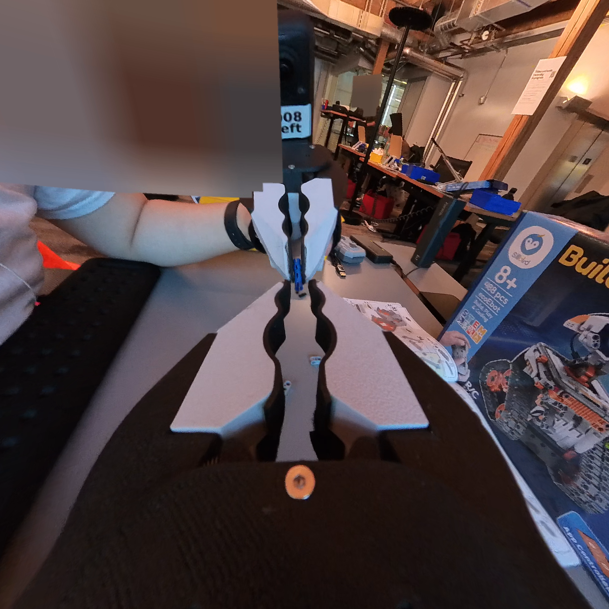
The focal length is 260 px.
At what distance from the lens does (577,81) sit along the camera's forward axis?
4.167m

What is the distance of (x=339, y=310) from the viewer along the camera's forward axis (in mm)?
107

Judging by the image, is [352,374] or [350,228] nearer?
[352,374]

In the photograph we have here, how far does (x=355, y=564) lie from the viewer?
0.040 metres

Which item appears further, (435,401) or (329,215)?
(329,215)

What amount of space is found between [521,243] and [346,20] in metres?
7.165

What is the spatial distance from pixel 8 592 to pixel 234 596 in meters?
0.227

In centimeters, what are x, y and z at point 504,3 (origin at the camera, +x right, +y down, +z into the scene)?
(249.9, -375.0, 318.8)

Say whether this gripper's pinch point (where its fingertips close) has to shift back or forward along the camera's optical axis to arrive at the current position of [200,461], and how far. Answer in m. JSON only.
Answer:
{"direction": "back", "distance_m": 0.096}

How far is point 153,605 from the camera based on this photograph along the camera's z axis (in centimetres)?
3.7

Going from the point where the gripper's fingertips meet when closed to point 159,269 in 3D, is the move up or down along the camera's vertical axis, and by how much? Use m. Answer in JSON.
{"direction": "up", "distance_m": 0.043}

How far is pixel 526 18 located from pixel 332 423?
302.46 inches

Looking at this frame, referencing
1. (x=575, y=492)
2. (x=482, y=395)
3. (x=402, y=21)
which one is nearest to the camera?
(x=575, y=492)

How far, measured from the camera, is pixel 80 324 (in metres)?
0.278

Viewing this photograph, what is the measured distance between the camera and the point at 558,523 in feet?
0.771

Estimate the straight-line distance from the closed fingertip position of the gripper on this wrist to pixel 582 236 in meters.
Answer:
0.274

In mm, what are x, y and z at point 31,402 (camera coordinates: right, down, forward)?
(-221, 79, 207)

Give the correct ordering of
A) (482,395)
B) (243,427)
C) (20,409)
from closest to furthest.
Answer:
(243,427) → (20,409) → (482,395)

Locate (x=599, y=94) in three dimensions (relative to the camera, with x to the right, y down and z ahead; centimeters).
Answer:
(500.1, -355.9, 433.4)

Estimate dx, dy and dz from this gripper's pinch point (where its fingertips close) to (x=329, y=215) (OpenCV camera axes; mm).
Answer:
(19, -49, 26)

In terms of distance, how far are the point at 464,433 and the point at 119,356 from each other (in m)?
0.329

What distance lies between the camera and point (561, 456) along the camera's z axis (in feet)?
0.774

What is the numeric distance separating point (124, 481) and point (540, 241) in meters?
0.373

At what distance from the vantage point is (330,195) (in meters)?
0.194

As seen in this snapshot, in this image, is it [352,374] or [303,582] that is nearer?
[303,582]

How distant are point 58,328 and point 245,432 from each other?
314 millimetres

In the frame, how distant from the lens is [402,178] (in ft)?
8.811
